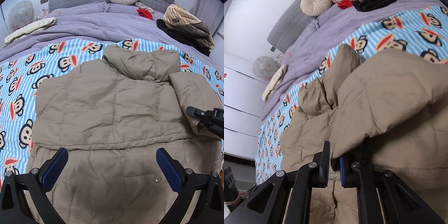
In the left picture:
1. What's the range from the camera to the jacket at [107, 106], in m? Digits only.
0.208
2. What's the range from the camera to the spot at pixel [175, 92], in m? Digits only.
0.230
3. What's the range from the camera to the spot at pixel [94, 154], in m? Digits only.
0.180
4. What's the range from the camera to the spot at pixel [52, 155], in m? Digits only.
0.173
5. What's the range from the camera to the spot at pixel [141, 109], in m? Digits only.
0.212
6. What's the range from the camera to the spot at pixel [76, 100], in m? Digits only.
0.205
